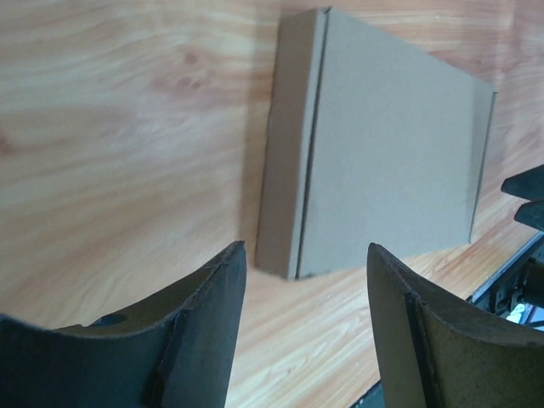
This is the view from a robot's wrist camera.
The distance from the camera to the surface at column 77, row 133 comes out to 6 in.
The distance between the lens and the box near column 376, row 144 is 8 in.
Measured from the camera, the surface at column 373, row 221 is 9 in away.
Of the surface at column 163, row 326 and the surface at column 33, row 185, the camera is closer to the surface at column 163, row 326.
Seen from the camera, the surface at column 310, row 308 lies at a depth of 10 in.
